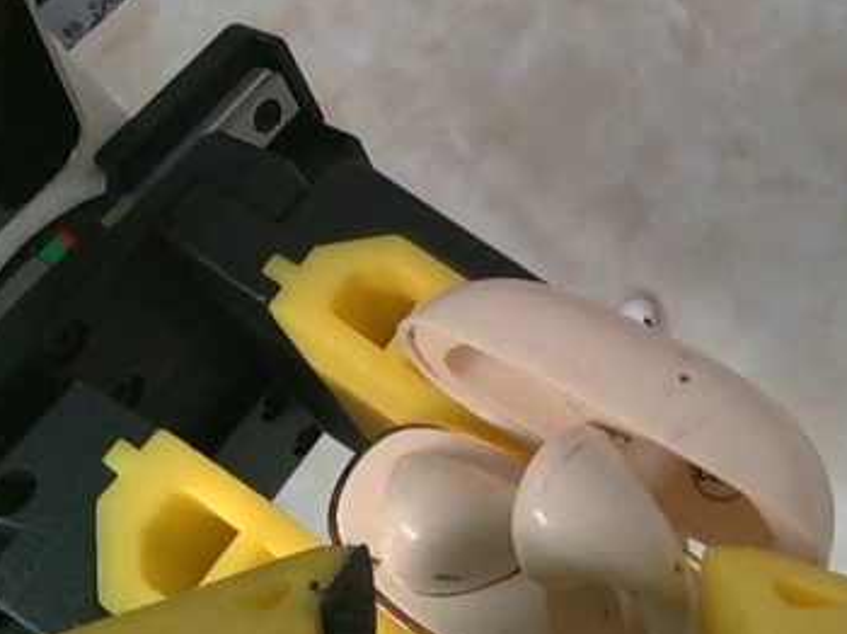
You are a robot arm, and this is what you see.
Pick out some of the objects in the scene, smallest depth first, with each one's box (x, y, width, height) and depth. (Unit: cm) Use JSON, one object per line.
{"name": "white earbud", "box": [380, 453, 140, 142], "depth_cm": 10.8}
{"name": "white earbud", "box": [620, 293, 46, 36], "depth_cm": 40.1}

